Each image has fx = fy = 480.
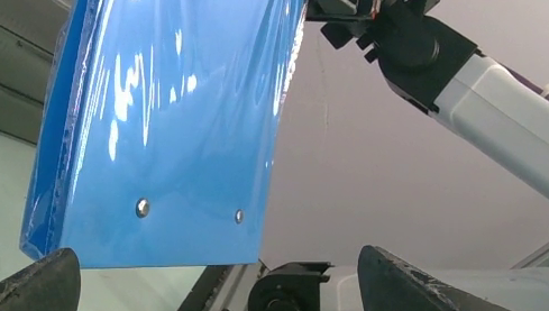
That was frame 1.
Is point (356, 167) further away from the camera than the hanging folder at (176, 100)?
yes
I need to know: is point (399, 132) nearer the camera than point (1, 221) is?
no
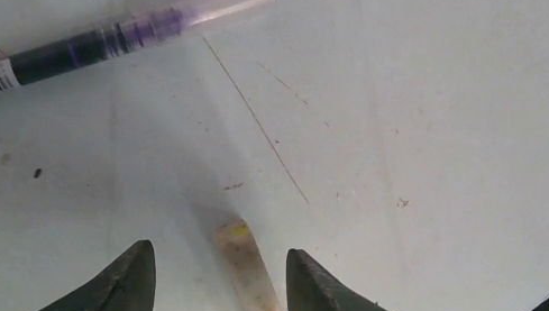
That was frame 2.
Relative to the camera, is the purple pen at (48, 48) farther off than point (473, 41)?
no
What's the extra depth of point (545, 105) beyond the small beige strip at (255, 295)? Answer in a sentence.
The distance from the camera to point (545, 105) exceeds that to the small beige strip at (255, 295) by 36 mm.
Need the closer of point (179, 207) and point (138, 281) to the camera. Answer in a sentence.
Depth-wise, of point (179, 207) and point (138, 281), the nearer is point (138, 281).
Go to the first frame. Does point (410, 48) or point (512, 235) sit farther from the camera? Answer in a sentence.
Between point (512, 235) and point (410, 48), the one that lies farther from the camera is point (512, 235).
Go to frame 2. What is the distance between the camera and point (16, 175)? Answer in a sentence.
In camera coordinates, point (16, 175) has a depth of 150 mm.
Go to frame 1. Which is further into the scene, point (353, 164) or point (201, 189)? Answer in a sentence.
Of the pair point (353, 164) and point (201, 189), the one farther out is point (353, 164).
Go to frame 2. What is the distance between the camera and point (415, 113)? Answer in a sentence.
The distance between the camera and point (415, 113) comes out to 180 mm.
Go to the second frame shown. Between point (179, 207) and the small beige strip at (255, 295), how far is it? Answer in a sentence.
distance from the small beige strip at (255, 295) to point (179, 207) is roughly 40 mm
